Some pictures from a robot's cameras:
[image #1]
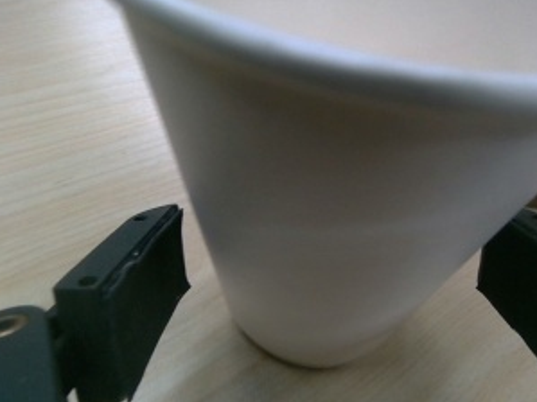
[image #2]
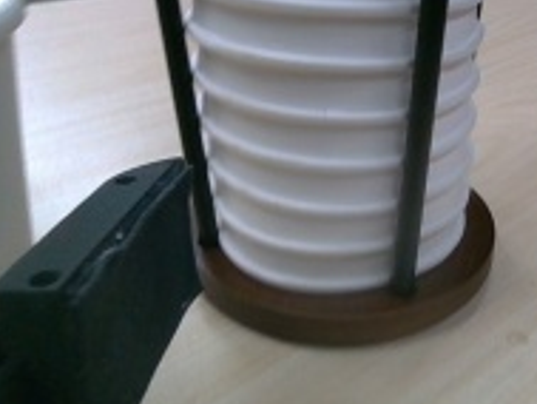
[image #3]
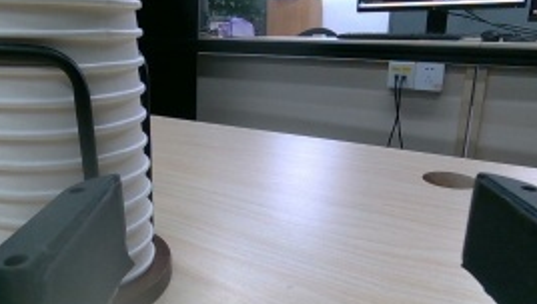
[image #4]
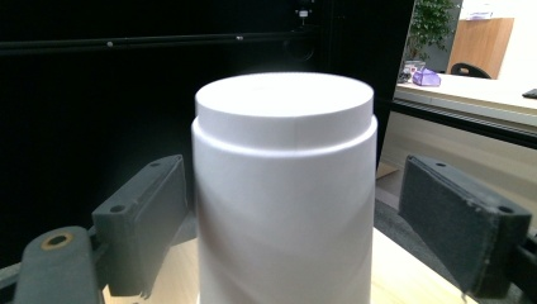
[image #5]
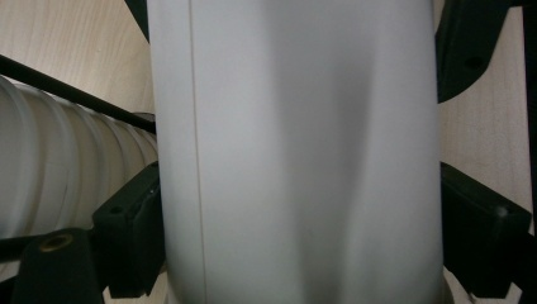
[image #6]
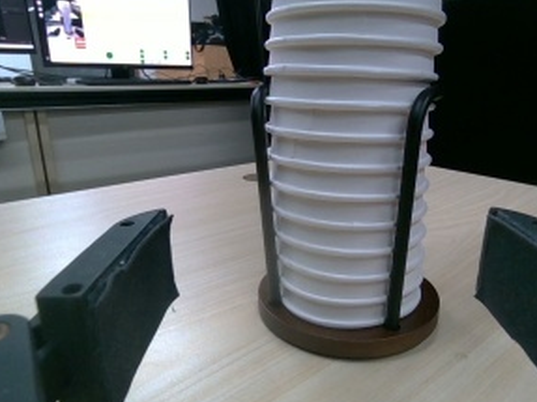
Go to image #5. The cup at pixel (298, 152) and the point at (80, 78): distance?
Straight line: 9.0 in.

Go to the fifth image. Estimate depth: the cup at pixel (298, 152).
Approximately 2.0 in.

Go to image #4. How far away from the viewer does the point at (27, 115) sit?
The depth is 38.2 in.

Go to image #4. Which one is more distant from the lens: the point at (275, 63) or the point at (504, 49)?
Farther: the point at (504, 49)

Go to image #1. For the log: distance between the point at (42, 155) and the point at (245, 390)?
My estimate is 5.5 in.

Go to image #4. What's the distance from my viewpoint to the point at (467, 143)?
It's roughly 51.1 in from the lens.

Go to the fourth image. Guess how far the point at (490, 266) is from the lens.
Estimated at 2.6 in.

